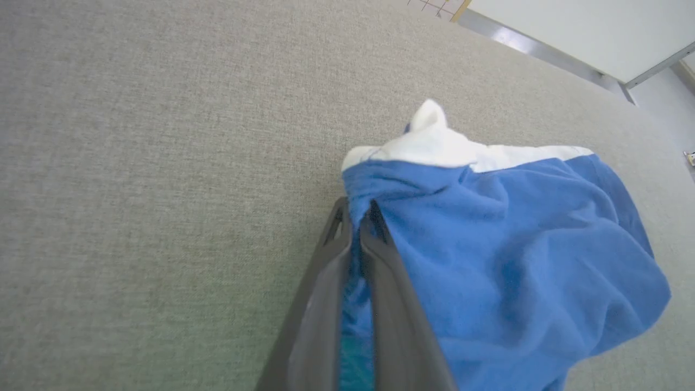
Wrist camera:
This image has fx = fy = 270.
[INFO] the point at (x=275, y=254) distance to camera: 136mm
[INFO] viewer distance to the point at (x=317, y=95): 181mm
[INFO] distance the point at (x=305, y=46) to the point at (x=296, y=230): 138mm
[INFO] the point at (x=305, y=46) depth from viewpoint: 196mm
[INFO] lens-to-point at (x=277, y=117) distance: 164mm
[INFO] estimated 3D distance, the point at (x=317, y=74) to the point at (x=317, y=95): 20mm
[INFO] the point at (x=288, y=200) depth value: 148mm
